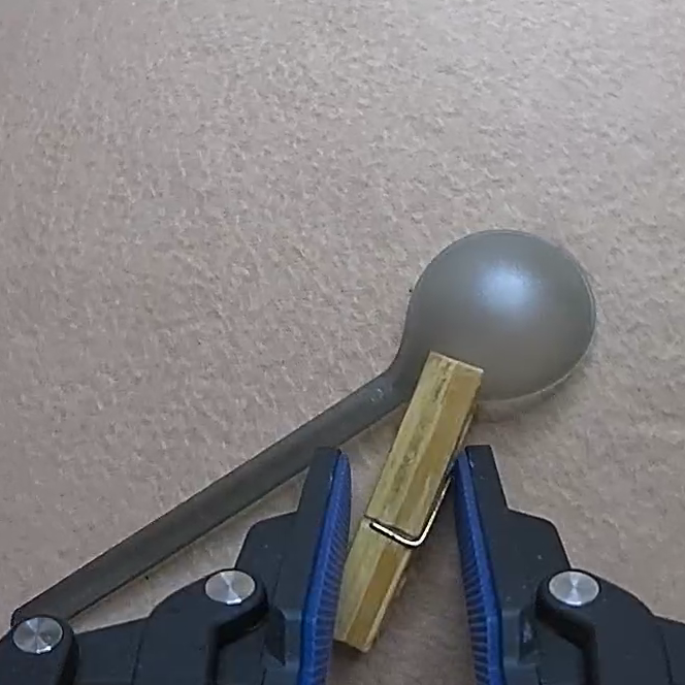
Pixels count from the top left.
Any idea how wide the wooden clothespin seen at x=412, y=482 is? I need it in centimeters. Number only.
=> 1.2
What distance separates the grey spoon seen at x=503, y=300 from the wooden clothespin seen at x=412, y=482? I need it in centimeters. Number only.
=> 4.1
